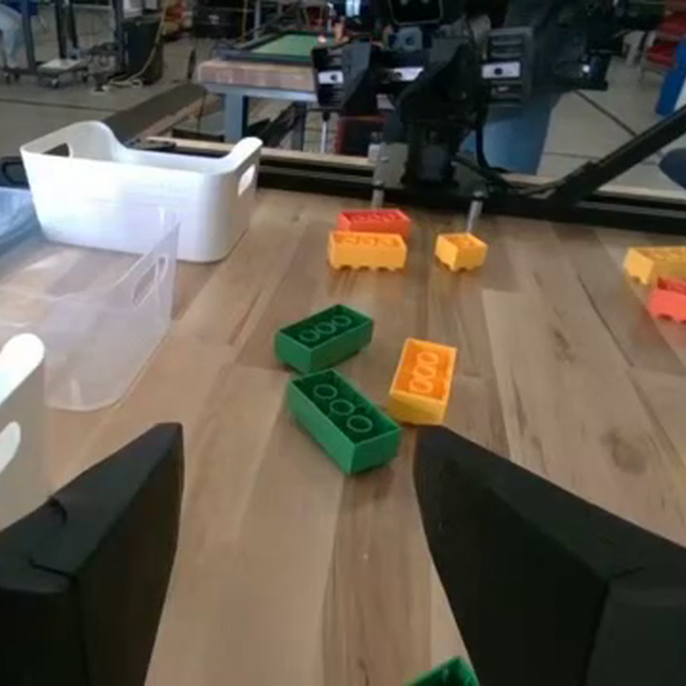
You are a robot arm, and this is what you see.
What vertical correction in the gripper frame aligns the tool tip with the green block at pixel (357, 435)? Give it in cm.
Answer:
Down 9.4 cm.
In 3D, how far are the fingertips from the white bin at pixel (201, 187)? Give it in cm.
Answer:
42.2 cm.
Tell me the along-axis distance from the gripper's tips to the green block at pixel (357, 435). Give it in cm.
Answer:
18.6 cm.
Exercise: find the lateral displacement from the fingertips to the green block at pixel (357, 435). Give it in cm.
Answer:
Right 4.2 cm.
